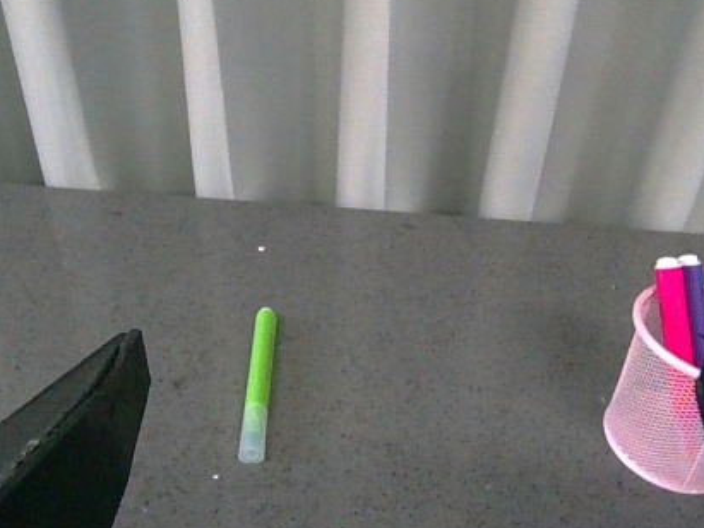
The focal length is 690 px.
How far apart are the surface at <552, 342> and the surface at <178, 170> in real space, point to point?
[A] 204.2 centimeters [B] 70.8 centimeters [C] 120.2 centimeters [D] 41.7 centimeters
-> [D] 41.7 centimeters
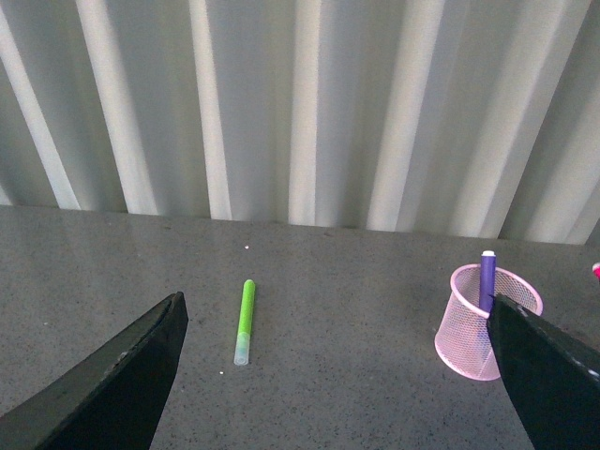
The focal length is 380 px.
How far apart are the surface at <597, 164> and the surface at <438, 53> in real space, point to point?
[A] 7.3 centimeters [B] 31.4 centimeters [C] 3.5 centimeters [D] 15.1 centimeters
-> [B] 31.4 centimeters
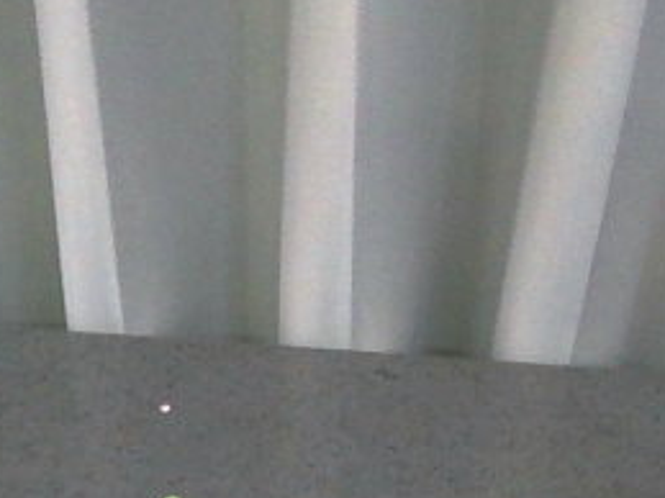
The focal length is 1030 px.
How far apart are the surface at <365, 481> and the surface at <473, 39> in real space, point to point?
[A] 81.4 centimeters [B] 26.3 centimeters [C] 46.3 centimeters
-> [B] 26.3 centimeters
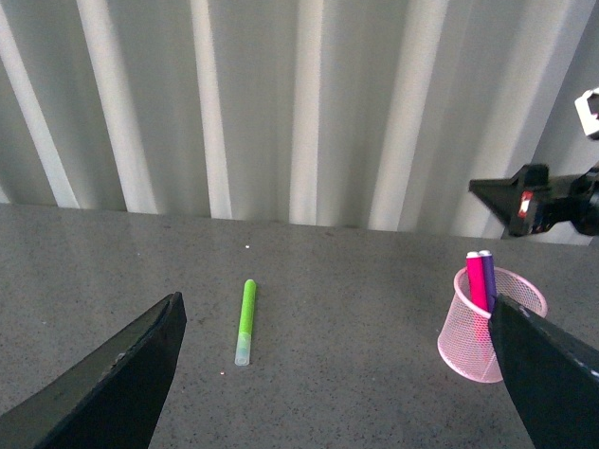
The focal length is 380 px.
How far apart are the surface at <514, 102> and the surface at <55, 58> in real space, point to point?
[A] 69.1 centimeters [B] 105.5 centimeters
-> [A] 69.1 centimeters
